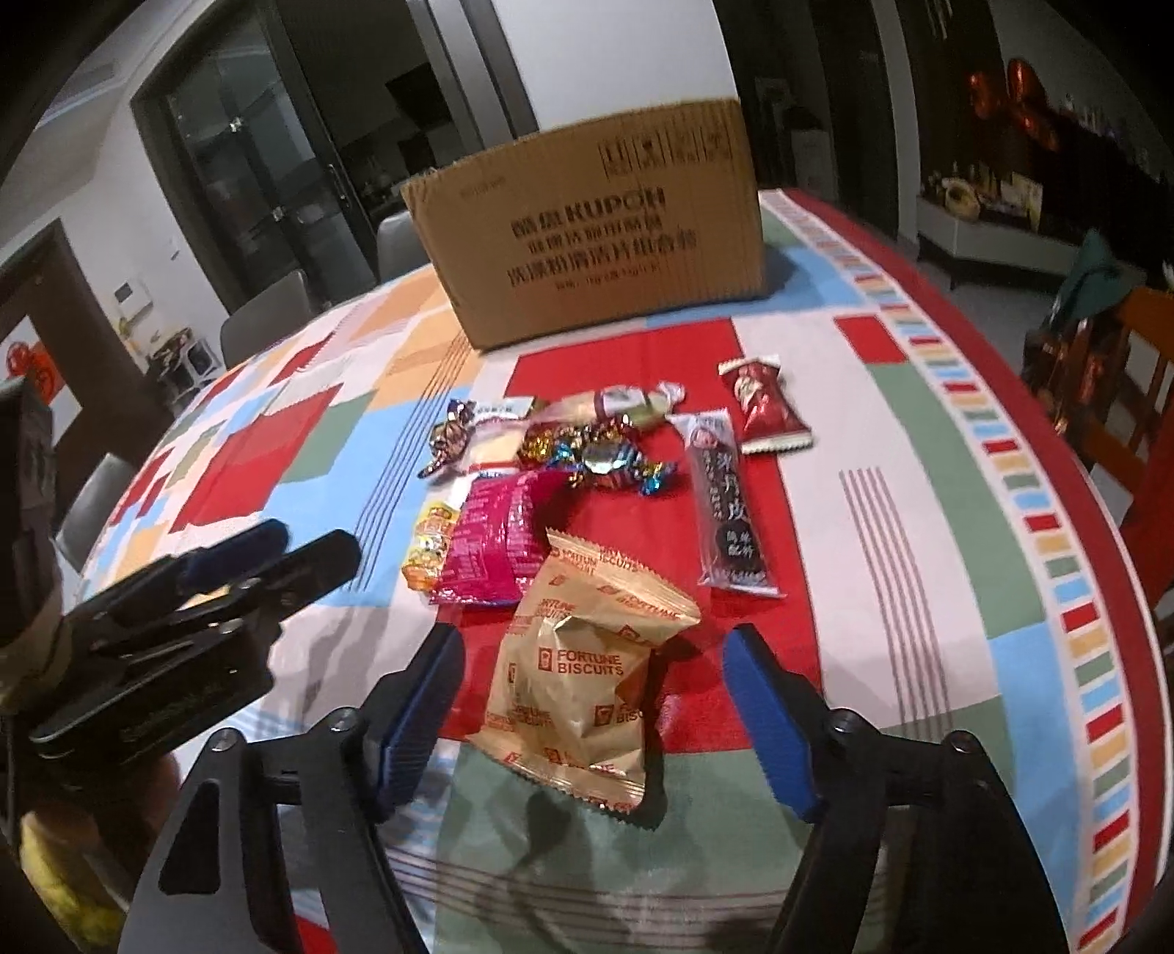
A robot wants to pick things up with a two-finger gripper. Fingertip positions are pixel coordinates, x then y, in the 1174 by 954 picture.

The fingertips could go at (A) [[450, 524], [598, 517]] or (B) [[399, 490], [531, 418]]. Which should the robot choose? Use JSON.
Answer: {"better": "A", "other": "slips"}

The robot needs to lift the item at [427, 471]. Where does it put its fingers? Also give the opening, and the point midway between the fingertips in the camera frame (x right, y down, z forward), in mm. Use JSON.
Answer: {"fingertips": [[445, 542], [597, 528]], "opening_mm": 75, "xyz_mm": [-34, 13, 198]}

